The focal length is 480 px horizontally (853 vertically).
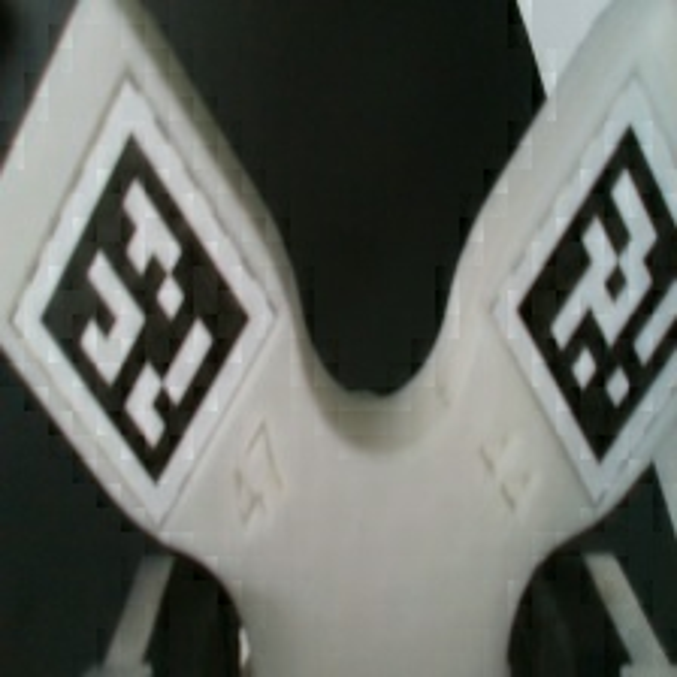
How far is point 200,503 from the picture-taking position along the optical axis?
70mm

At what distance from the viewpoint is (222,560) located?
72 mm

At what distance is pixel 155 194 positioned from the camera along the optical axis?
0.061 metres

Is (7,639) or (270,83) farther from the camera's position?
(7,639)

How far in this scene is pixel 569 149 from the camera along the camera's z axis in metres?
0.063

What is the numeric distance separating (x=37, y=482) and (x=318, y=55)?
121 mm

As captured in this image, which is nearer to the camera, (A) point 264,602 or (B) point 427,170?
(A) point 264,602

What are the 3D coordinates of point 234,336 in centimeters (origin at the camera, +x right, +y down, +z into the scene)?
(-1.5, 0.0, 6.5)

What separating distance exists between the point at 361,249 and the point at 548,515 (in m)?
0.085

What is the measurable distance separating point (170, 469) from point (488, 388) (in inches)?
1.81

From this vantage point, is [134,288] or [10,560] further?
[10,560]

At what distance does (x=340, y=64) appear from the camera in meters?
0.138

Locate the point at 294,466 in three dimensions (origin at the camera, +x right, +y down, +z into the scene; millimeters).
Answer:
(-7, 11, 70)

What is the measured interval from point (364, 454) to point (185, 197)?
32mm

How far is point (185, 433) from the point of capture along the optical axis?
0.221ft

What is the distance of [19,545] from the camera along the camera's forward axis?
0.538ft

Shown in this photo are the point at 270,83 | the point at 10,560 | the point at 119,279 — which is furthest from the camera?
the point at 10,560

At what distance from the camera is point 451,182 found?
0.145 m

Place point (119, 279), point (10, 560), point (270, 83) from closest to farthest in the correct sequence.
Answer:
point (119, 279) < point (270, 83) < point (10, 560)

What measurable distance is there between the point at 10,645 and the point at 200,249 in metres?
0.165

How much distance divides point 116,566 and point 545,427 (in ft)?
0.492

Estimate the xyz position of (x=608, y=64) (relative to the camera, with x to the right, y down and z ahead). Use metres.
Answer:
(0.034, -0.019, 0.061)

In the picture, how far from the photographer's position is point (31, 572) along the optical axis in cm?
16.6
